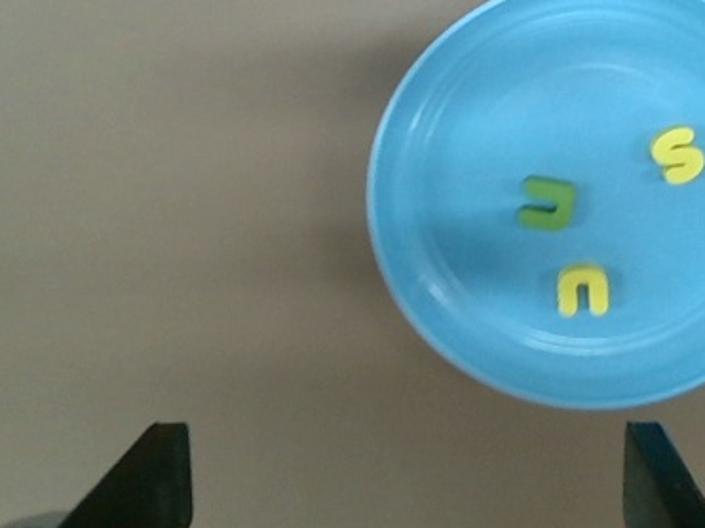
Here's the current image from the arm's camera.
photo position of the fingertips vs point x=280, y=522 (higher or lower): Higher
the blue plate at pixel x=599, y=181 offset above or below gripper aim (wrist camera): Up by 3.7 centimeters
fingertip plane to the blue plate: 17.7 centimeters
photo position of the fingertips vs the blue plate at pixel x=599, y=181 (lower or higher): Lower
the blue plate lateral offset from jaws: Right by 7.5 centimeters
